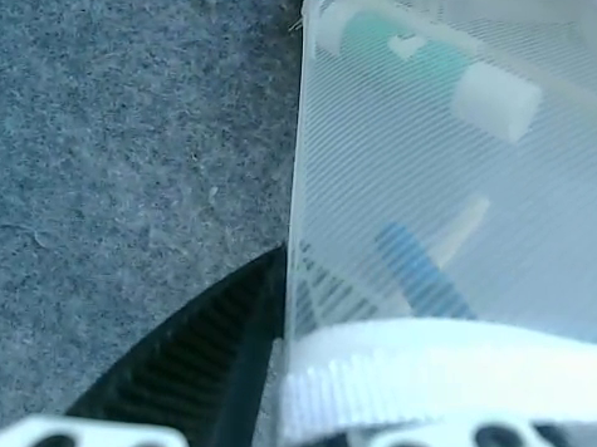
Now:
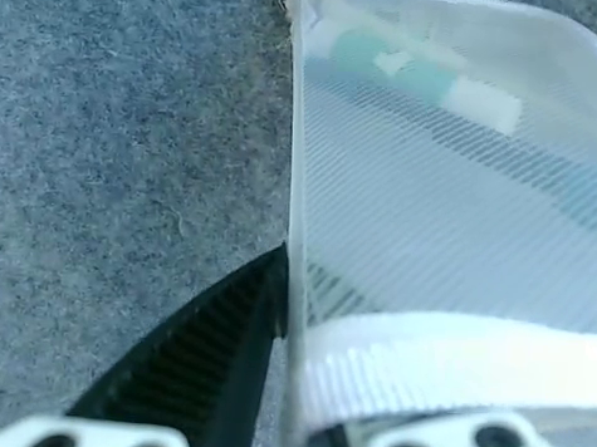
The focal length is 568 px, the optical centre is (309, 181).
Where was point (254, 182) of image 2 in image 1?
[85, 162]
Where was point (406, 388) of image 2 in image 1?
on the gripper
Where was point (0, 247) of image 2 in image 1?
out of view
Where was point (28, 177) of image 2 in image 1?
out of view
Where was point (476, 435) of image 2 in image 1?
on the gripper
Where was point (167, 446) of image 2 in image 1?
on the gripper
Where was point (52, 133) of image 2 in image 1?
out of view
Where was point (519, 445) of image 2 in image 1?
on the gripper
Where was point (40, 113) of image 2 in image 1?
out of view
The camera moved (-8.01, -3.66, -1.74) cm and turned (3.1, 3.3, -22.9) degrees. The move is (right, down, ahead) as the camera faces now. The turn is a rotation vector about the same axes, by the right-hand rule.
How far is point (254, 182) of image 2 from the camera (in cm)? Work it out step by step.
In image 1: (85, 162)
Lens distortion: small
With the camera's turn undone = (85, 162) rotated by (-3.1, -3.3, 22.9) degrees = (68, 98)
Disparity in x = 68 - 254 = -186 px
Pixels from centre = 68 - 309 = -241 px
Depth = (focal length * move right - pixels from centre * move ahead) / disparity = (568 * (-8.01) - (-241) * (-1.74)) / (-186) = (-4549.68 - 419.34) / (-186) = -4969.02 / (-186) = 26.7 cm
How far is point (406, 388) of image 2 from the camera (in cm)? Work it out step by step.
In image 1: it moves with the camera, so can't triangulate
Depth by eye ≈ 8.2 cm
